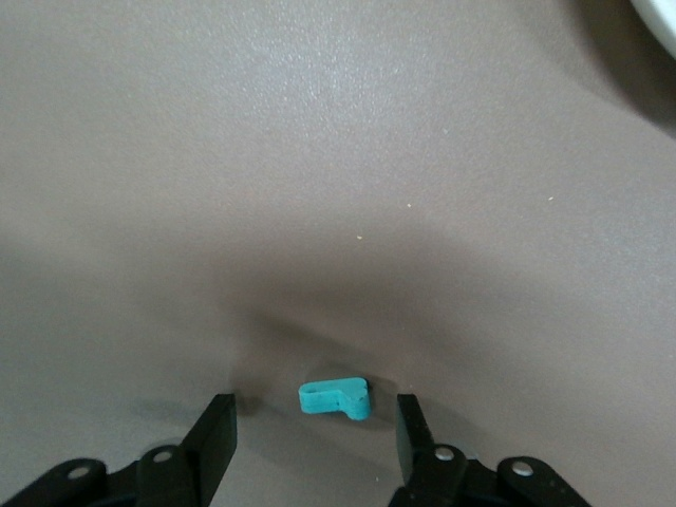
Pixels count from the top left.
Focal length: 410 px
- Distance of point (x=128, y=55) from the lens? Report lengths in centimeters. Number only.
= 13.4
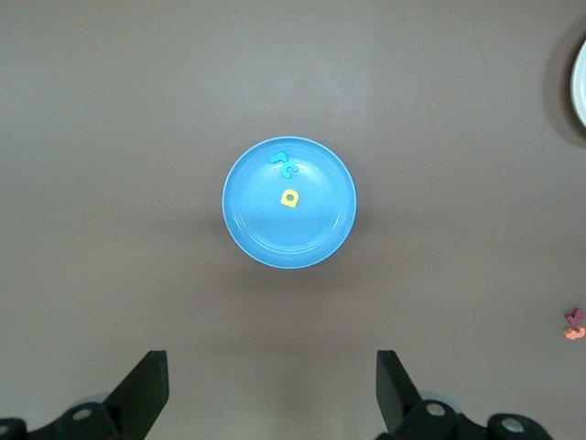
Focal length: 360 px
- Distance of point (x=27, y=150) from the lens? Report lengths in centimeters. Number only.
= 53.4
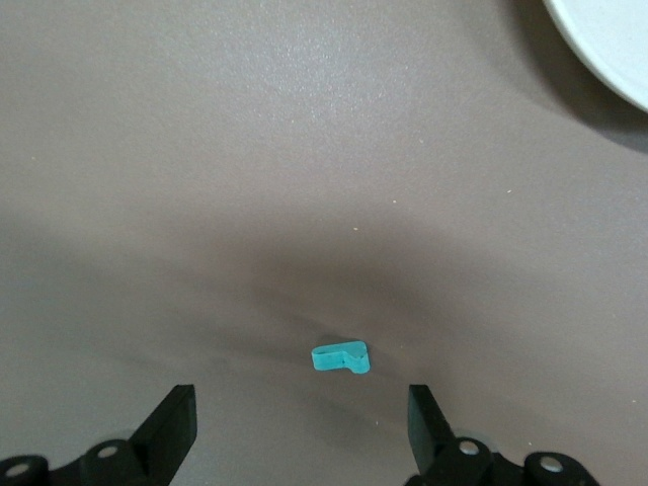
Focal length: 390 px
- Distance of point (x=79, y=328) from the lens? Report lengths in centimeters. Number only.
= 18.6
